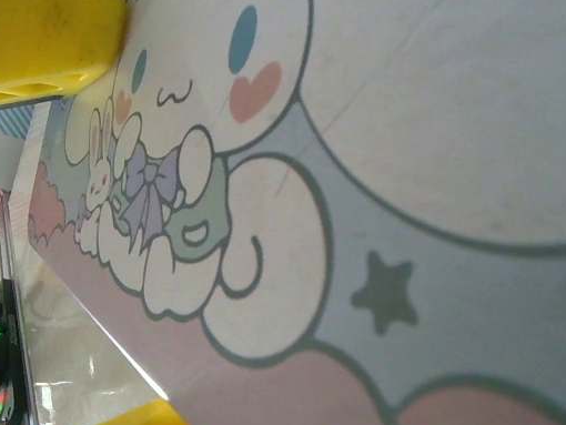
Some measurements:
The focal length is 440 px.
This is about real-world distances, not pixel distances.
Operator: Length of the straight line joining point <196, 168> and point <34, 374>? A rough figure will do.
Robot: 39 centimetres
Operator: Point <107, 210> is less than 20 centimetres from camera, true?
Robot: Yes
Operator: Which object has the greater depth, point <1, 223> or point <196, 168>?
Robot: Point <1, 223>
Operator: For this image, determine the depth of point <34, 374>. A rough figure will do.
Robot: 36 centimetres
